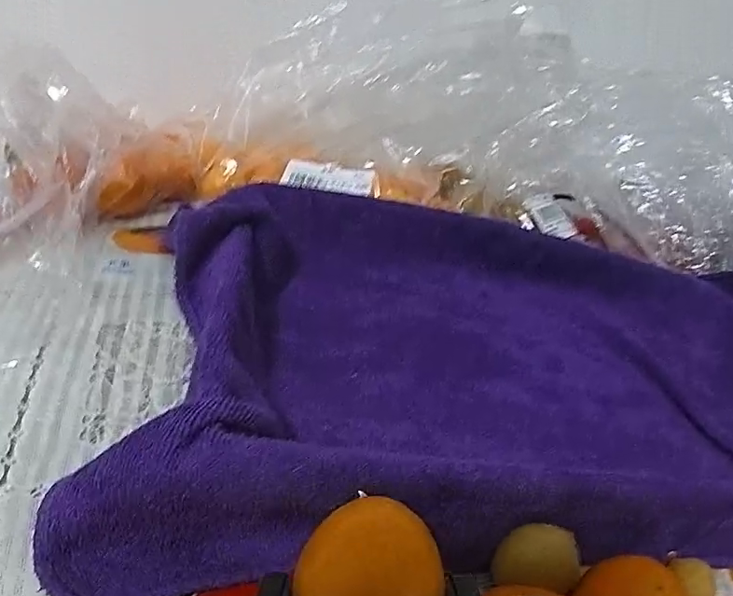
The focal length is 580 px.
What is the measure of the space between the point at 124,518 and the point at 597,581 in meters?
0.128

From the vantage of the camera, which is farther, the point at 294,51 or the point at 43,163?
the point at 294,51

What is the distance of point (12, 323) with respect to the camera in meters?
0.220

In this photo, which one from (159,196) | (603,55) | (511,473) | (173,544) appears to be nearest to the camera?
(173,544)

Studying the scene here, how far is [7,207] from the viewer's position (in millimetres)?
251

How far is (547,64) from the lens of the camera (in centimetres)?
43.4

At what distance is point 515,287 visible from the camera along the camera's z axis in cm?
33.7

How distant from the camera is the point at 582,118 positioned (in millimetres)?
420

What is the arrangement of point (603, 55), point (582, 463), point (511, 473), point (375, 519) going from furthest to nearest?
point (603, 55) → point (582, 463) → point (511, 473) → point (375, 519)

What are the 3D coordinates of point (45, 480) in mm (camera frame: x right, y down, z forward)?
(-102, 52, 153)

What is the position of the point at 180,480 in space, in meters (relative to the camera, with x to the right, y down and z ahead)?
(-0.045, 0.042, 0.128)

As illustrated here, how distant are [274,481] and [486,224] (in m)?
0.238

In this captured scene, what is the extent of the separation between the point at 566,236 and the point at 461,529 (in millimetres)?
282

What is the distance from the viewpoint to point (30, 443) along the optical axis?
16.5 centimetres

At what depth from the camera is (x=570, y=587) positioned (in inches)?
5.42

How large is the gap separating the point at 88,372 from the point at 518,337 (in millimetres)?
203

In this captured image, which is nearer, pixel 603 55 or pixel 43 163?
pixel 43 163

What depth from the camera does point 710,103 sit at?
33.4cm

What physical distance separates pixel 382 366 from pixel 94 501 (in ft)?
0.447

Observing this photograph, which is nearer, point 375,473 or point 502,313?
point 375,473

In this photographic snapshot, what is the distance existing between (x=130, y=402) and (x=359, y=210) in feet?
0.560

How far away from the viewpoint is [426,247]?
0.326 metres

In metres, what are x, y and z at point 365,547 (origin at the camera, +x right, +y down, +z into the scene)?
(0.000, 0.046, 0.100)
